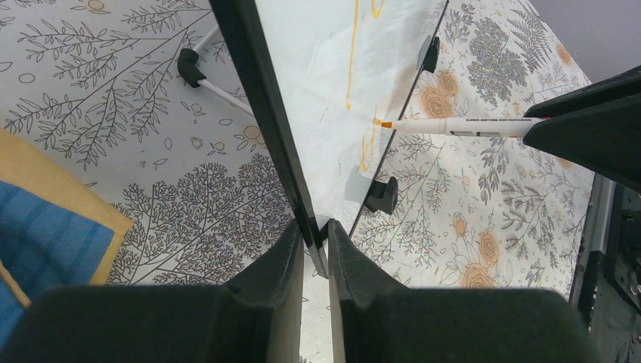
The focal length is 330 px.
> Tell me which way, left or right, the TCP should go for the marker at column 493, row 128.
right
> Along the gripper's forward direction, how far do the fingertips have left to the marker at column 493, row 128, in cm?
4.9
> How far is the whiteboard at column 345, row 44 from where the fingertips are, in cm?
8.2
